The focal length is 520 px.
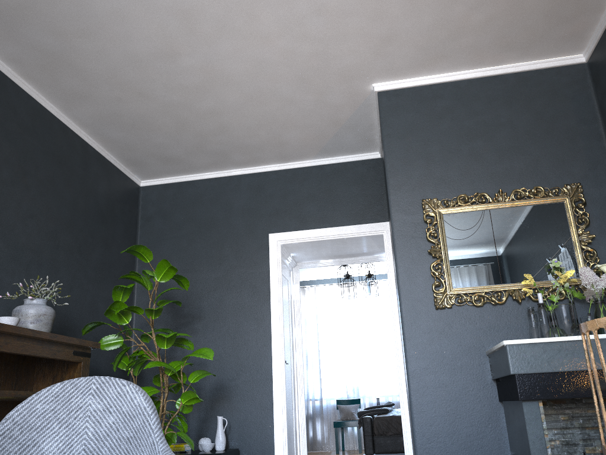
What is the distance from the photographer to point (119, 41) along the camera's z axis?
3414 mm

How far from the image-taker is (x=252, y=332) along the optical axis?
15.7 feet

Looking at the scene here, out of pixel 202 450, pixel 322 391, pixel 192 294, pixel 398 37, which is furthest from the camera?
pixel 322 391

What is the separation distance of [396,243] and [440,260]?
32cm

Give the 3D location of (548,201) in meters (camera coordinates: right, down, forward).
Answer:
(1.64, -0.23, 3.49)

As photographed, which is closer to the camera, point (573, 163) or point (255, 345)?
point (573, 163)

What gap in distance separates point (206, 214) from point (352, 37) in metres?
2.43

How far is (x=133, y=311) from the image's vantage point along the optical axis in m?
3.77

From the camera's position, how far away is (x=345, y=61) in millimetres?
3722

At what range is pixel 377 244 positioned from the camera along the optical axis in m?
5.35

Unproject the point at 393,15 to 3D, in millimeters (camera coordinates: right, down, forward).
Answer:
(571, -1385, 3296)

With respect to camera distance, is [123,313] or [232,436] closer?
[123,313]

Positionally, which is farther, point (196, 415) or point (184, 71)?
point (196, 415)

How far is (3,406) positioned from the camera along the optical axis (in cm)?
322

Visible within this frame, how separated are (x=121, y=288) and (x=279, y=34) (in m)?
2.12

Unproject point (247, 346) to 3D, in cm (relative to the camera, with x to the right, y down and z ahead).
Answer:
(-51, 100, 475)

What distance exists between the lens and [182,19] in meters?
3.25

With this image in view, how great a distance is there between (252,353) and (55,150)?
7.71 ft

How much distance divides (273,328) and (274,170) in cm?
157

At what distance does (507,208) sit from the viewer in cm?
354

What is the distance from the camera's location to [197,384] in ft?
15.5

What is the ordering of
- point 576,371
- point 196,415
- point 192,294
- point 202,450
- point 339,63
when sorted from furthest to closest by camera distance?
point 192,294 > point 196,415 > point 202,450 > point 339,63 > point 576,371

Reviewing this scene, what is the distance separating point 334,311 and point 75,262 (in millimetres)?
5750
